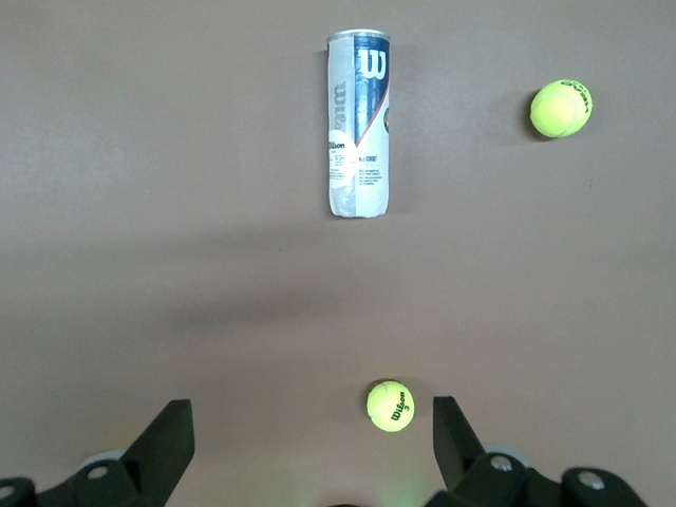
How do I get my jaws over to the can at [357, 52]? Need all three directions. Right: 32mm, up: 249mm and forward: 317mm
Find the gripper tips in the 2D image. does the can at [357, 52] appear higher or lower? Higher
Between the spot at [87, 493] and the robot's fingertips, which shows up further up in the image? The robot's fingertips
